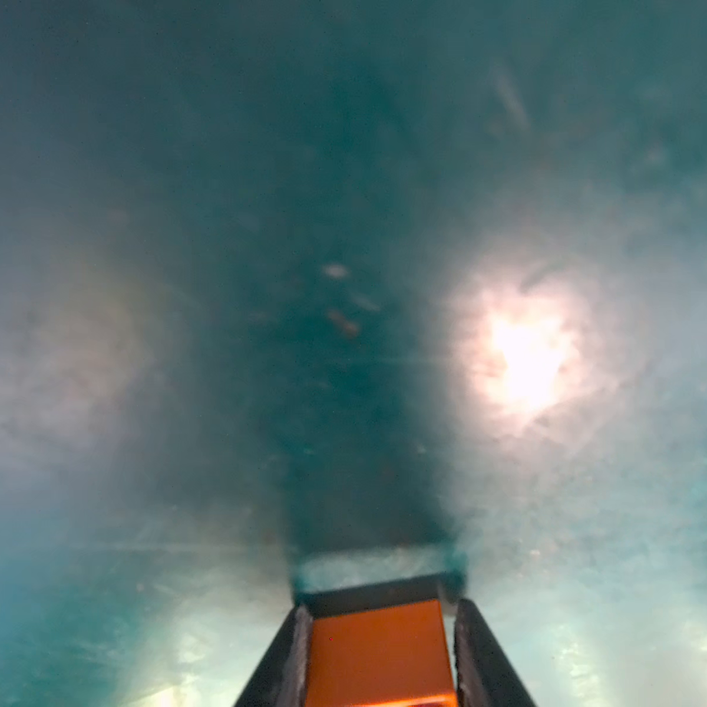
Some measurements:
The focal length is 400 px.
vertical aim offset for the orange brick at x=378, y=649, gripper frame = down by 0.7 cm
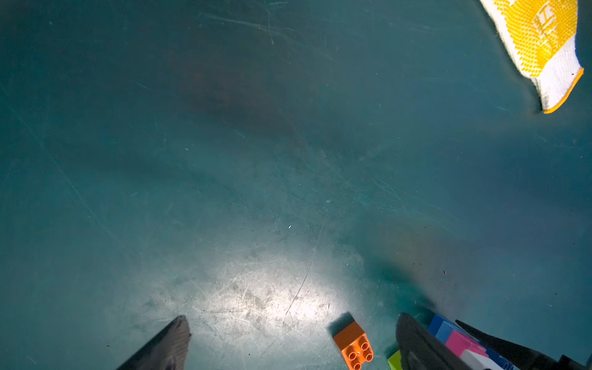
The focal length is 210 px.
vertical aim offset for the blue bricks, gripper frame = down by 16.9 cm
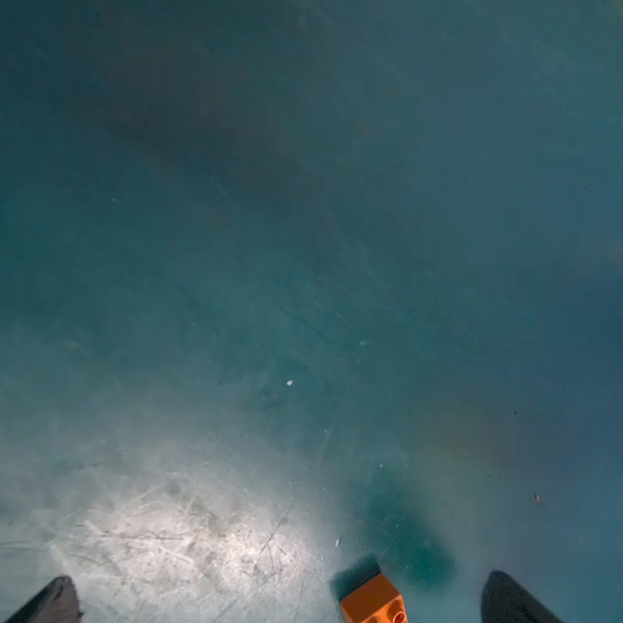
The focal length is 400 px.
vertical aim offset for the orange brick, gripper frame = down by 14.7 cm
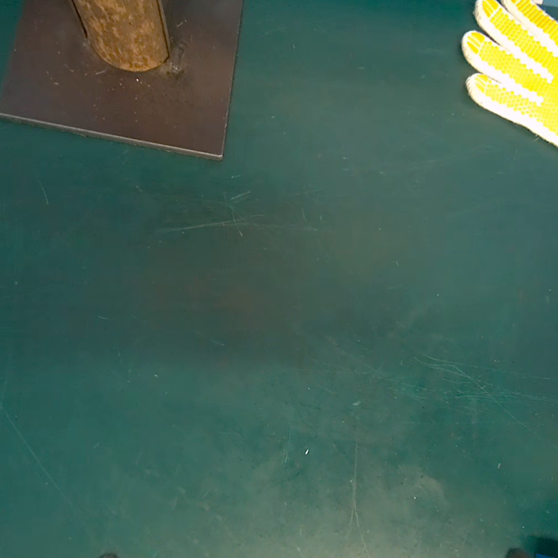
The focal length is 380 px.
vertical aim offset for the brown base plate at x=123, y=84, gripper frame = up by 11.5 cm
